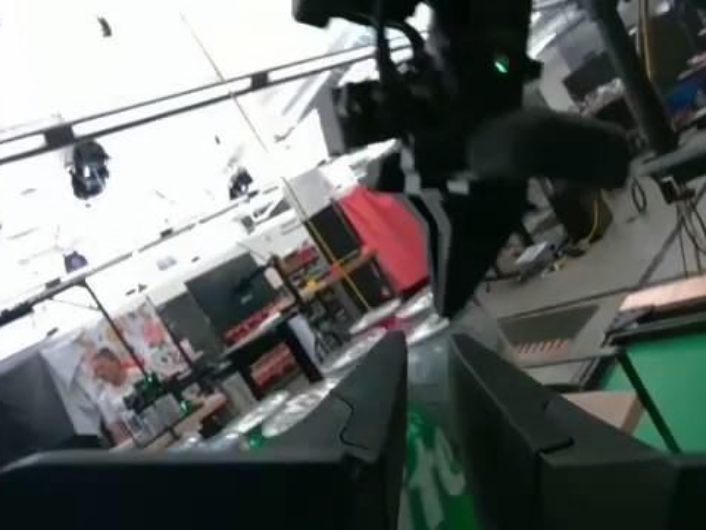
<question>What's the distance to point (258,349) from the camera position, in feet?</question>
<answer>11.0 ft</answer>
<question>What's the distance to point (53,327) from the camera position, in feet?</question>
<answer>11.7 ft</answer>
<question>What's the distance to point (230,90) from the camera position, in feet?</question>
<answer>9.9 ft</answer>
